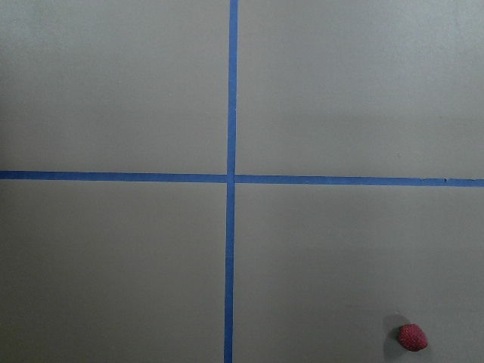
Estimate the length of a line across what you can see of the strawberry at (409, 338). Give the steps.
True size ≈ 2.9 cm
Edge pixels: (400, 343), (423, 332)
Size in pixels = sqrt((423 - 400)^2 + (343 - 332)^2) = 25 px
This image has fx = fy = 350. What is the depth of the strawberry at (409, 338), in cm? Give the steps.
Distance = focal length * true size / size in pixels = 350 * 2.9 / 25 = 40.6 cm
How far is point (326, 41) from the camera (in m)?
0.432
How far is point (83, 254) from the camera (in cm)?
41.4
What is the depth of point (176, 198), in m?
0.420
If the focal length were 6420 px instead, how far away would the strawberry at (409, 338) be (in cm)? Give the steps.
Distance = focal length * true size / size in pixels = 6420 * 2.9 / 25 = 744.7 cm
